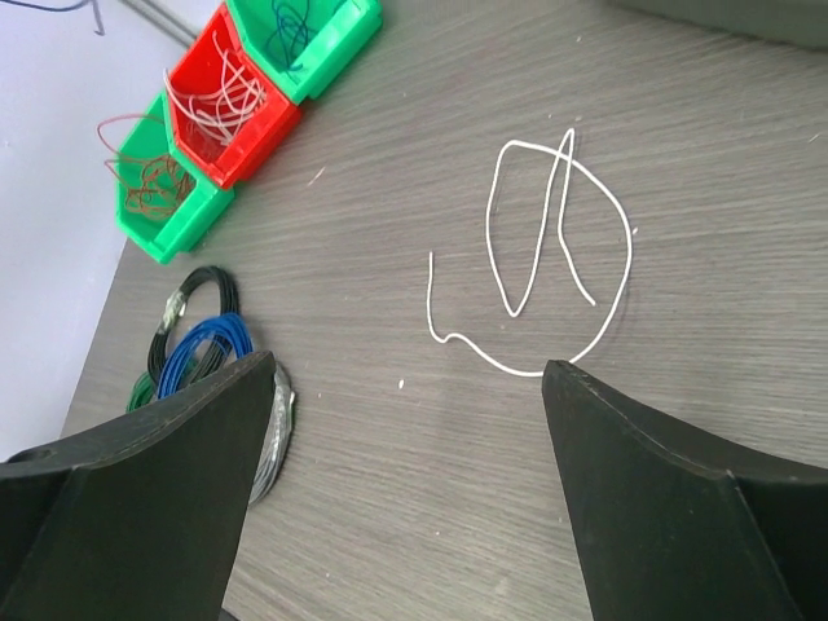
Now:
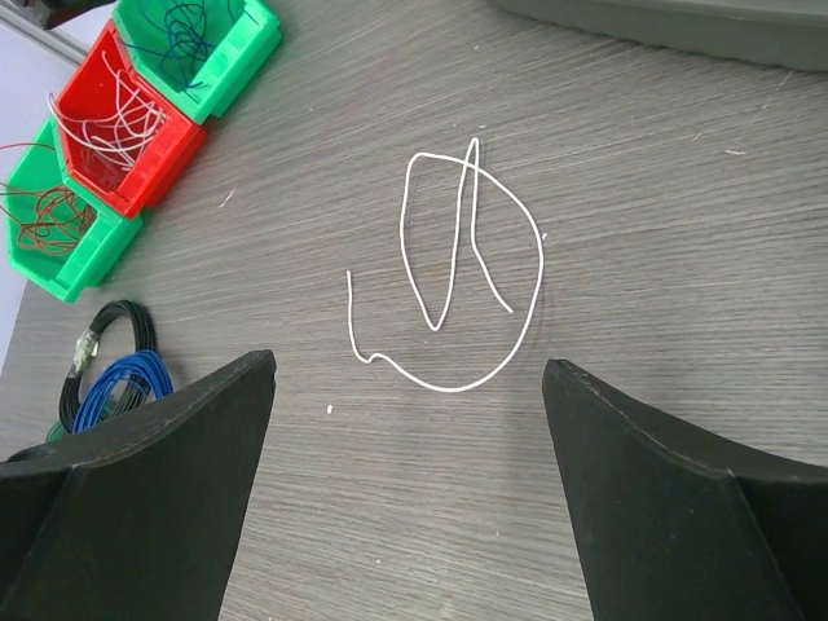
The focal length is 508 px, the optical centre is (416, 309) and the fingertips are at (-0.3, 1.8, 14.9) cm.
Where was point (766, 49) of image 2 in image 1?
out of view
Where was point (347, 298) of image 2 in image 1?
[427, 279]
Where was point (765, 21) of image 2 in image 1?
out of view
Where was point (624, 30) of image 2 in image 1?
[741, 24]
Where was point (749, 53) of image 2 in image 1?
out of view
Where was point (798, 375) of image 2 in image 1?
out of view
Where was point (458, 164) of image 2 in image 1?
[551, 155]
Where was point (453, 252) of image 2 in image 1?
[538, 242]
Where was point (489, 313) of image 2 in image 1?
[570, 304]
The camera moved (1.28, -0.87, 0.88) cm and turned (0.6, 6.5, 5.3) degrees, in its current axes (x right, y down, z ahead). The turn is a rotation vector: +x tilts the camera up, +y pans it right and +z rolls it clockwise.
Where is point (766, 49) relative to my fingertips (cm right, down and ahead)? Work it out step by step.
Same point in image 1: out of view, so can't triangulate
Depth by eye ~ 21.7 cm
Right of the camera ~ 15.2 cm
Down from the camera ~ -11.3 cm
Offset = (right, down, depth) - fingertips = (15.2, -11.3, 21.7) - (-0.3, 1.8, 14.9) = (15.5, -13.1, 6.8) cm
Between the fingers? no
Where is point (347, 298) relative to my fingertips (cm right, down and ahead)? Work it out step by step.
Same point in image 1: (427, 279)
Lens distortion: small
With the camera's turn undone = (427, 279) rotated by (-0.6, -6.5, -5.3) degrees = (367, 286)
Shift in x = 367 - 347 = 20 px
Pixels from centre = 367 - 416 = -49 px
Depth = (focal length * move right - pixels from centre * move ahead) / shift = (508 * 1.28 - (-49) * 0.88) / 20 = (650.24 - (-43.12)) / 20 = 693.36 / 20 = 34.7 cm
Right of the camera = (x - centre x) * depth / focal length = (347 - 416) * 34.7 / 508 = -4.7 cm
Down from the camera = (y - centre y) * depth / focal length = (298 - 309) * 34.7 / 508 = -0.8 cm
Offset = (right, down, depth) - fingertips = (-4.7, -0.8, 34.7) - (-0.3, 1.8, 14.9) = (-4.4, -2.6, 19.8) cm
Between the fingers? no
